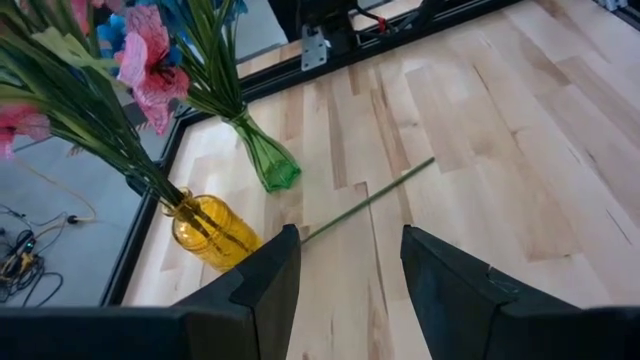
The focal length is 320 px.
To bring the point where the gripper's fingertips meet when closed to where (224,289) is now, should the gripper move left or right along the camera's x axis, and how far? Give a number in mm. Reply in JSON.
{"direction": "left", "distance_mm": 30}

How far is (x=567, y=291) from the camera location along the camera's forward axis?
0.261 m

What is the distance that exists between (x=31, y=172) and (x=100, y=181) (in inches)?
49.92

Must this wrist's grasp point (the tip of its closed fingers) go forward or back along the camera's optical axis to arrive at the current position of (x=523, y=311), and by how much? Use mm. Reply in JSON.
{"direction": "back", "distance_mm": 54}

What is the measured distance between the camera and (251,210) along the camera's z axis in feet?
1.500

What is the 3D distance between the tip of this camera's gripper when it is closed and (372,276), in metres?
0.238

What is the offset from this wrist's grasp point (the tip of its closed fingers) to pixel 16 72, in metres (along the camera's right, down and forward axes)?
(-0.198, -0.087, 0.087)

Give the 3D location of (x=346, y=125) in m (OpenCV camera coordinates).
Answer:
(0.036, -0.087, 0.493)

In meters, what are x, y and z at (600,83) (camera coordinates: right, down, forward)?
(0.321, -0.115, 0.370)

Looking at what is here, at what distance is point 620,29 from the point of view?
0.409m

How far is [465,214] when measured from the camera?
33.4 centimetres

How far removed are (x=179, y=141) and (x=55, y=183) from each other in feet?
9.806

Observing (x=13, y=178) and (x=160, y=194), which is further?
(x=13, y=178)

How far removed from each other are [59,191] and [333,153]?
3.159 meters

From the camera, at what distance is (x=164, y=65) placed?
22.2 centimetres

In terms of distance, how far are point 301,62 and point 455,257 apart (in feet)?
2.040

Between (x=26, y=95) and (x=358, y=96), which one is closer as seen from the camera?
(x=26, y=95)

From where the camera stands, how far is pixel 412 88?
0.489 meters

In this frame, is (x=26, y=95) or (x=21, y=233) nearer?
(x=26, y=95)

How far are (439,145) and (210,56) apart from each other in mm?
281

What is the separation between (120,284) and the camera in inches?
17.82

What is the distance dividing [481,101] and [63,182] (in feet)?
11.165

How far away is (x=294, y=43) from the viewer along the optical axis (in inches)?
28.50

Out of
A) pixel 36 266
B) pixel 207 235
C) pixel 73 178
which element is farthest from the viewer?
pixel 73 178

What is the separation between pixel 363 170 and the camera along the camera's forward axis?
1.393 ft

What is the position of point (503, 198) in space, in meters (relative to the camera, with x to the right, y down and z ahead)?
(0.185, 0.016, 0.330)

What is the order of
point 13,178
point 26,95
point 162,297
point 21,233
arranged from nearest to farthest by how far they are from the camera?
1. point 26,95
2. point 162,297
3. point 21,233
4. point 13,178
